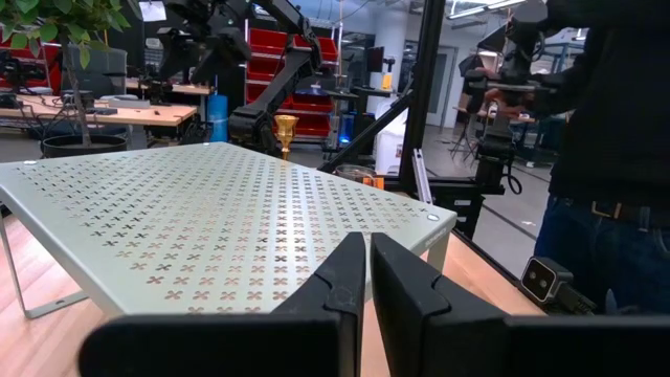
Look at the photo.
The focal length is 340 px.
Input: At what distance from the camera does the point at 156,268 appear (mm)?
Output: about 161 mm
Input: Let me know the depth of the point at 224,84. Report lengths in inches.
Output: about 174 in
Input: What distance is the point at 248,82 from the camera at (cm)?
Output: about 450 cm
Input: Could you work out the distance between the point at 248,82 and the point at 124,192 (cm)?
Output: about 461 cm
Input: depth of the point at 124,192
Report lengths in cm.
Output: about 24 cm
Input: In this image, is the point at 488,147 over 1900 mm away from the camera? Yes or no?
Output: no
